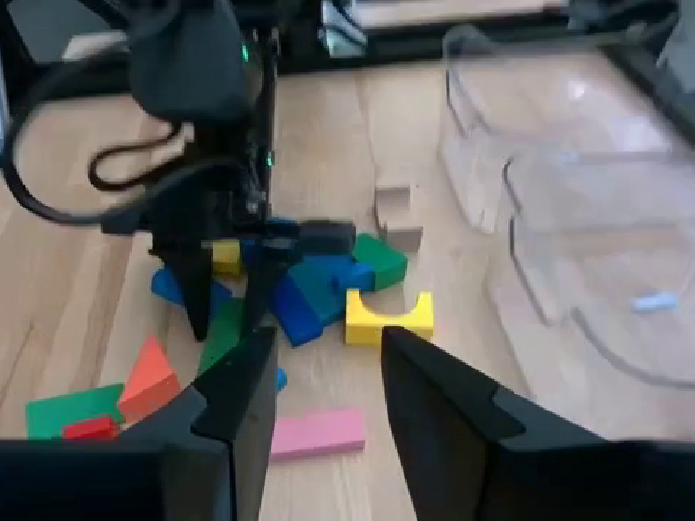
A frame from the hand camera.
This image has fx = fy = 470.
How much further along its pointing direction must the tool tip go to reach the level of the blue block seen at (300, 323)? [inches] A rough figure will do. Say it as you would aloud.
nine inches
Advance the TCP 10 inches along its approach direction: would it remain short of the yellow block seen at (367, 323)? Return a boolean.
false
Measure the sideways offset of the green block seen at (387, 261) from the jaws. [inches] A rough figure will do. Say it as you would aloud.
right: three inches
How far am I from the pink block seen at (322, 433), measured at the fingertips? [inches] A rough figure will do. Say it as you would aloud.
eight inches
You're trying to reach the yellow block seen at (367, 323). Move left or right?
right
